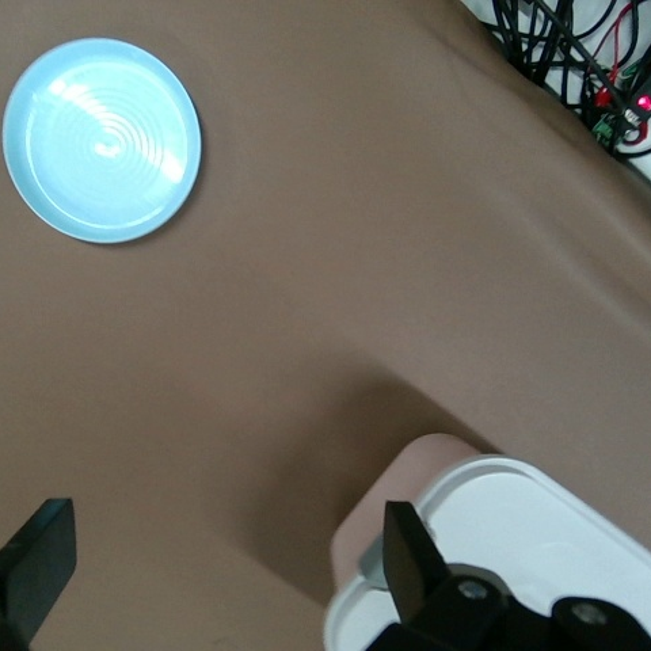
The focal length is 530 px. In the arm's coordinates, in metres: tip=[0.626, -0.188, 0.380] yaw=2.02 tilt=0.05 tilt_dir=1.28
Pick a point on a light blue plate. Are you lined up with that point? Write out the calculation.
Light blue plate: pixel (102, 129)
Going straight down, the gripper lands at: (239, 347)
Gap right in the picture ≈ -0.126 m
Gap up in the picture ≈ 0.217 m
Picture right, in the arm's axes = (cos(yaw), sin(yaw)) = (cos(2.02), sin(2.02)) = (-0.434, 0.901)
Picture up, in the arm's axes = (-sin(yaw), cos(yaw)) = (-0.901, -0.434)
Move = gap right · picture right + gap up · picture up = -0.126 · (-0.434, 0.901) + 0.217 · (-0.901, -0.434) = (-0.141, -0.208) m
Goal = tip + move = (0.626, -0.188) + (-0.141, -0.208) = (0.485, -0.396) m
Distance to move = √((-0.141)² + (-0.208)²) = 0.251 m
Lined up (within 0.02 m)? 0.251 ≥ 0.02, so no
